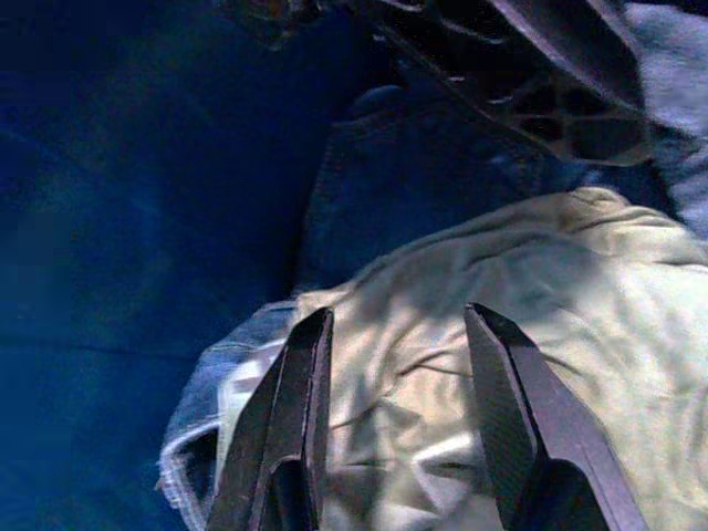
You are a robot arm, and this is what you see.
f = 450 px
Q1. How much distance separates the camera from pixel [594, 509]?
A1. 6.4 centimetres

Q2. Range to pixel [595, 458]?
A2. 6.7 centimetres

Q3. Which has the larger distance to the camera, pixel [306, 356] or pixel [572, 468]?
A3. pixel [306, 356]

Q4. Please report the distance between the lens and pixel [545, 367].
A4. 8.4 centimetres

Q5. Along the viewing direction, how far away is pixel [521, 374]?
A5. 8.3 centimetres

